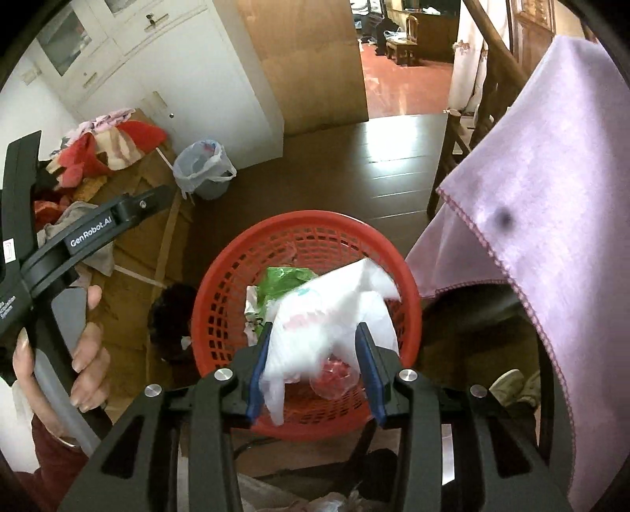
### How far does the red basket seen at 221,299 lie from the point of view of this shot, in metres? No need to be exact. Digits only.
0.23

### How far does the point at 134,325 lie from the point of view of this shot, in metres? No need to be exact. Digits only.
0.61

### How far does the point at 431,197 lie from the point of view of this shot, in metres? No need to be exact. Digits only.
0.74

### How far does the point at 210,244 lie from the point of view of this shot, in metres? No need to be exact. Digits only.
0.96

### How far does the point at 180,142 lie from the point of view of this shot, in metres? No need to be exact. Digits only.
0.89

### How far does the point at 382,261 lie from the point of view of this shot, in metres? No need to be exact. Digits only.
0.21

